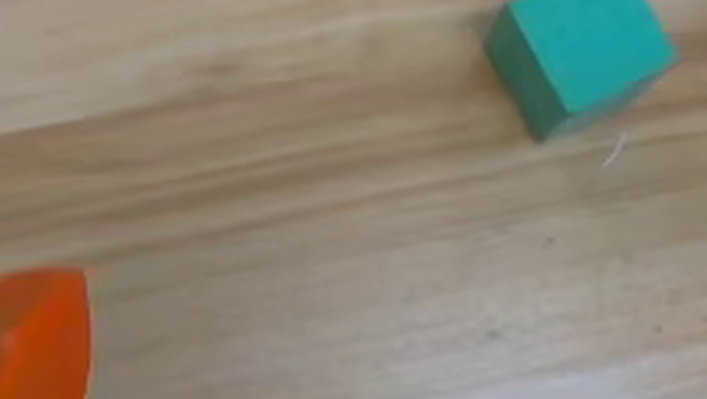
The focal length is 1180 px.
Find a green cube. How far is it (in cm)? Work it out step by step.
Position in the image: (582, 43)
Edges: (508, 86), (649, 6)
Apparent size = sqrt((649 - 508)**2 + (86 - 6)**2) = 162 px
Actual size ~ 5.1 cm
Depth = focal length * actual size / apparent size = 1180 * 5.1 / 162 = 37.1 cm
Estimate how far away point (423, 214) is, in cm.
38.8
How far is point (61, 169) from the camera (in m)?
0.38
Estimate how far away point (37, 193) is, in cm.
37.9
